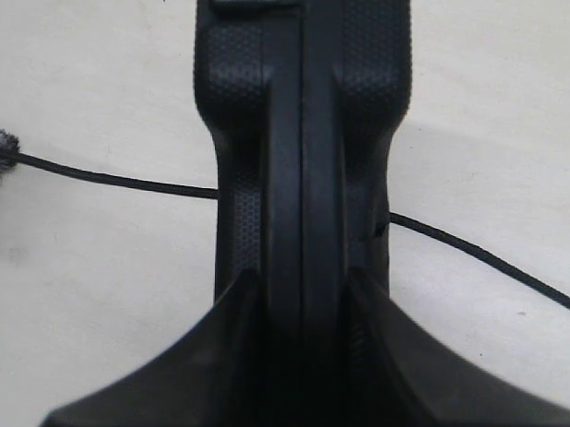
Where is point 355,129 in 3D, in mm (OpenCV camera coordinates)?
(18, -22, 117)

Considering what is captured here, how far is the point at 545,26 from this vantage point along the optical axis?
32.0 centimetres

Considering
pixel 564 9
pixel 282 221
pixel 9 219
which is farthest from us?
pixel 9 219

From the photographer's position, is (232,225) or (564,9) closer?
(232,225)

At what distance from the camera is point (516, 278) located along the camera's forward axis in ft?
0.965

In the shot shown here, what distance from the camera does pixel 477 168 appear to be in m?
0.310

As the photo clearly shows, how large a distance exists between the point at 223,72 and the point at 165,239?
0.245 m

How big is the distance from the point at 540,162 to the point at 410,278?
0.380 ft

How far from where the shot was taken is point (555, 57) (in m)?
0.315

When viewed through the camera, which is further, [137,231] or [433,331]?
[137,231]

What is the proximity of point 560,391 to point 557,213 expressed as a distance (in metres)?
0.109

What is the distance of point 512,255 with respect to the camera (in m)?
0.297

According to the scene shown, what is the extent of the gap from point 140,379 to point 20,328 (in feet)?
1.099

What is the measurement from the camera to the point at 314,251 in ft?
0.337

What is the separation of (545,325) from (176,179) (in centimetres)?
26.9

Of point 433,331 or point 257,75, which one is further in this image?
point 433,331

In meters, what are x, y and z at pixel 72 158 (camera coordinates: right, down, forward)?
(-0.169, -0.044, 0.363)

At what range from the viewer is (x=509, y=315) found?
0.291 meters

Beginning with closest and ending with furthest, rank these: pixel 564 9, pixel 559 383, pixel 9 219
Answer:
pixel 559 383 < pixel 564 9 < pixel 9 219

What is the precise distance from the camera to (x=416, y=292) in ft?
0.993

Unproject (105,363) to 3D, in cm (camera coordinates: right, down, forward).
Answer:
(-12.7, 10.6, 33.0)

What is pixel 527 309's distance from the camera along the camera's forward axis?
291 mm

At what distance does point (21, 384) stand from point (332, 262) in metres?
0.330
